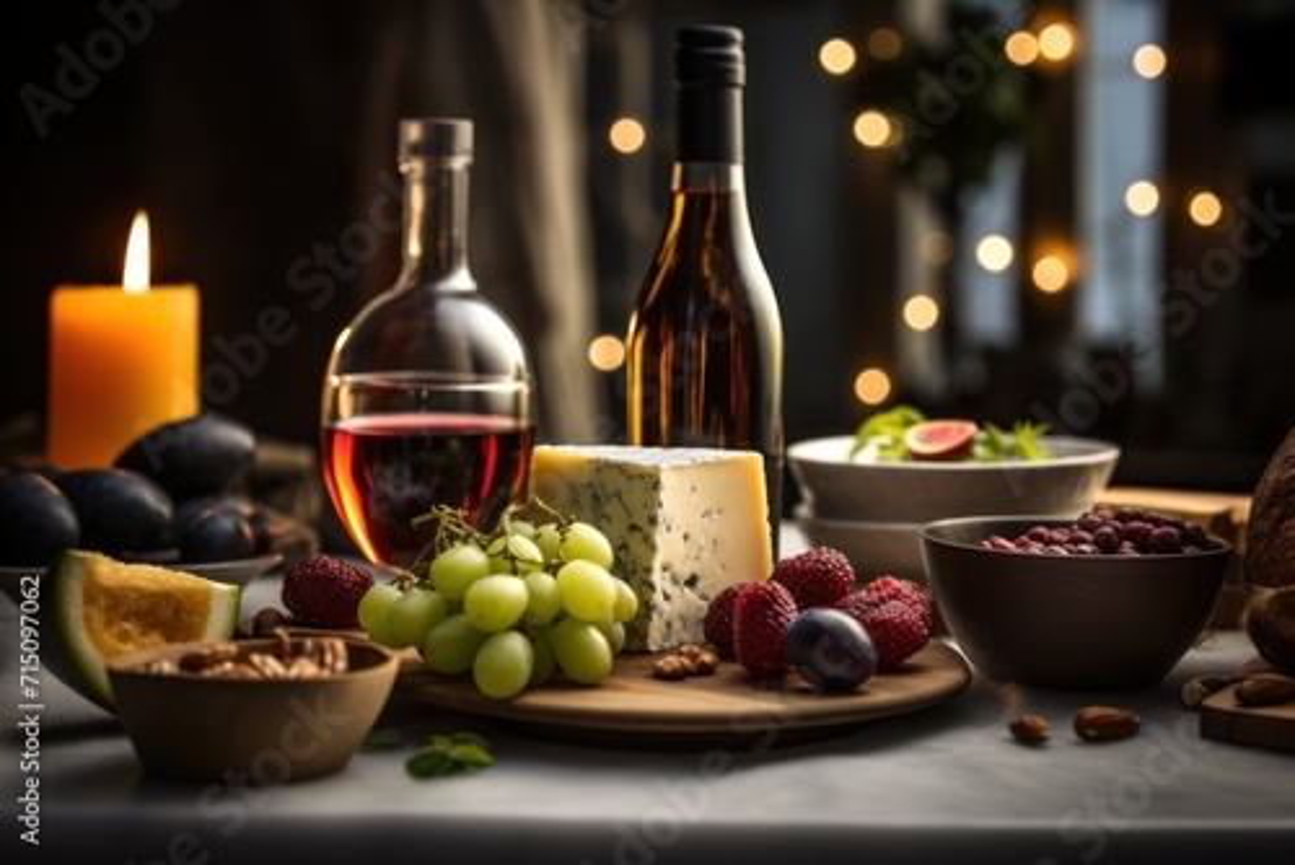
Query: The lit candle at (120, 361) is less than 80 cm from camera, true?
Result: No.
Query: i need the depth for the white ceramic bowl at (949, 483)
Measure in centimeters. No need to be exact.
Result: Approx. 140 cm.
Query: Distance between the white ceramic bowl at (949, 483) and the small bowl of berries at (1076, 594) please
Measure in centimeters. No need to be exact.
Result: Approx. 20 cm.
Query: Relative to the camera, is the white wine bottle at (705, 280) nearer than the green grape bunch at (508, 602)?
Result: No.
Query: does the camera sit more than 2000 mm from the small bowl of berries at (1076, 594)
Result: No.
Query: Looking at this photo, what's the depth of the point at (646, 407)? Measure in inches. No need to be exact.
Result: Approx. 55 in.
